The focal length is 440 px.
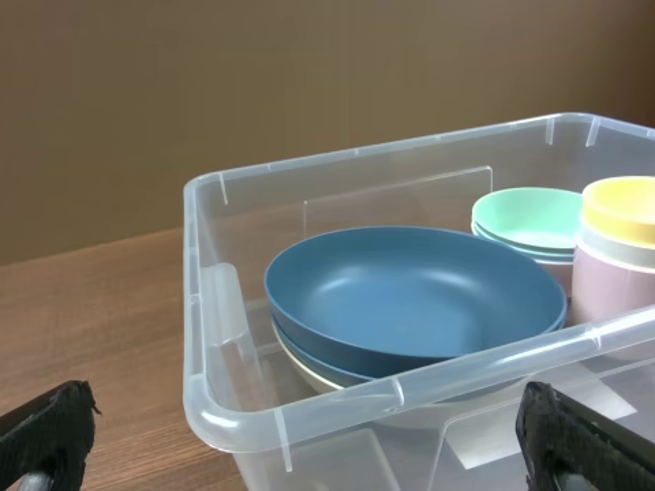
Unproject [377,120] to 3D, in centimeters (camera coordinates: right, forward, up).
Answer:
(7.1, 64.0, 17.9)

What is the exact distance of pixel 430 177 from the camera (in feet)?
1.392

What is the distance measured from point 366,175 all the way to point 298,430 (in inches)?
11.41

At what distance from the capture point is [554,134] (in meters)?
0.443

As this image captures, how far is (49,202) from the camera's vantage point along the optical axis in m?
0.530

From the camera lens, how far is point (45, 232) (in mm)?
543

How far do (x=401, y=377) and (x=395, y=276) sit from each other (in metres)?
0.242

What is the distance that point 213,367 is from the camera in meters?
0.177

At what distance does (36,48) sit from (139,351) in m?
0.346

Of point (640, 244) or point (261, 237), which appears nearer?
point (640, 244)

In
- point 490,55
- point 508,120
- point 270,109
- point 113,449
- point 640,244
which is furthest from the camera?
point 508,120

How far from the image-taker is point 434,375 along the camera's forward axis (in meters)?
0.157

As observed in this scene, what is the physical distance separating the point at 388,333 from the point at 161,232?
0.380m

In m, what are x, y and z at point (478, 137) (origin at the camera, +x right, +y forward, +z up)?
(0.141, 0.422, 0.102)

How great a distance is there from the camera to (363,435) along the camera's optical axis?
6.51 inches

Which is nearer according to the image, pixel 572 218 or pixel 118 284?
pixel 572 218

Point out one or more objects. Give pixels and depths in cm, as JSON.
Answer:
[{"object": "blue bowl", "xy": [418, 295], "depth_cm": 37.7}]

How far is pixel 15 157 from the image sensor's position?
49.6 cm
